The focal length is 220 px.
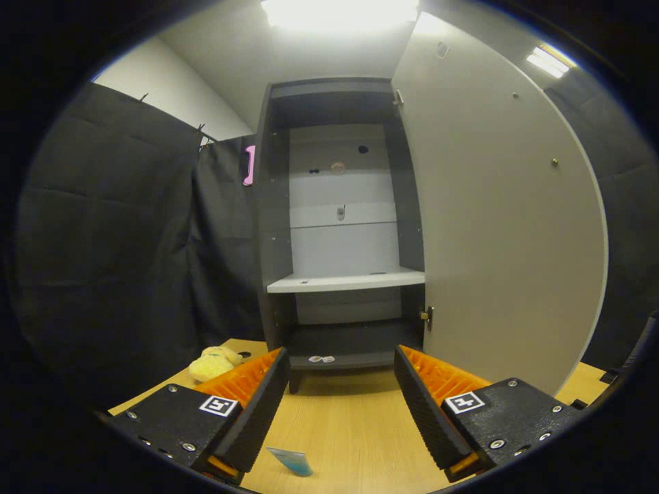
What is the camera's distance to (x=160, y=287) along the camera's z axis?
67.8cm

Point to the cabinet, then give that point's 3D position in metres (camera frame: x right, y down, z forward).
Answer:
(339, 226), at (0.031, -0.072, 0.687)

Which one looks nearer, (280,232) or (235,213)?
(280,232)

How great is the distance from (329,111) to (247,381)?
2.380 ft

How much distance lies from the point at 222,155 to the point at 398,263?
977mm

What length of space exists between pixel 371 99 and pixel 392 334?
754mm

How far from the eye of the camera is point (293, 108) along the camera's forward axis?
519 mm

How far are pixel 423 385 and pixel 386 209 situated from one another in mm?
658

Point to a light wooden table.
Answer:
(346, 425)

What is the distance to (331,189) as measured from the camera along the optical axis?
69.4 centimetres

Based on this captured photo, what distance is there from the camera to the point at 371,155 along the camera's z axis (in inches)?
27.44

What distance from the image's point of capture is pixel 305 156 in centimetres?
70.3

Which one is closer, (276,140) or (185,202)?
(276,140)

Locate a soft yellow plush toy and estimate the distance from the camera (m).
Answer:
[214, 362], 0.422 m

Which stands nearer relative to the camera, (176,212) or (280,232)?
(280,232)

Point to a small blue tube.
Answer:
(292, 461)

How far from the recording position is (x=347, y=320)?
0.651m

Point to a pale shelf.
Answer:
[346,279]

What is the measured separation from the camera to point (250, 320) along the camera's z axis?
2.834 feet

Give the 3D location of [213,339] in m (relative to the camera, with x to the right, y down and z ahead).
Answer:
(-0.543, 0.478, 0.825)

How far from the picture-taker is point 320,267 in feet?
2.240

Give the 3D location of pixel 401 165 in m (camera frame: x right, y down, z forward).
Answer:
(0.196, -0.262, 0.549)
